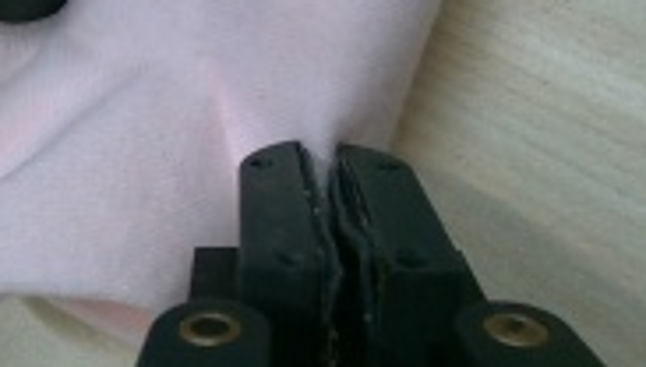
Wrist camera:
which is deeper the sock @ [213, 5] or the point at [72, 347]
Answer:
point at [72, 347]
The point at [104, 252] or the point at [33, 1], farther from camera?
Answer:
point at [33, 1]
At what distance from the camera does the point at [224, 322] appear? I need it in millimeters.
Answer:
68
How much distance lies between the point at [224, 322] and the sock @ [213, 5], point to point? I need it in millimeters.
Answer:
51
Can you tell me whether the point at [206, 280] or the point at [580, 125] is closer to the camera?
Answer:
point at [206, 280]
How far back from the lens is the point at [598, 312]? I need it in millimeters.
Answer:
107
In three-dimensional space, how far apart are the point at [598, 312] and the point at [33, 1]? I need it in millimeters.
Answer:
93
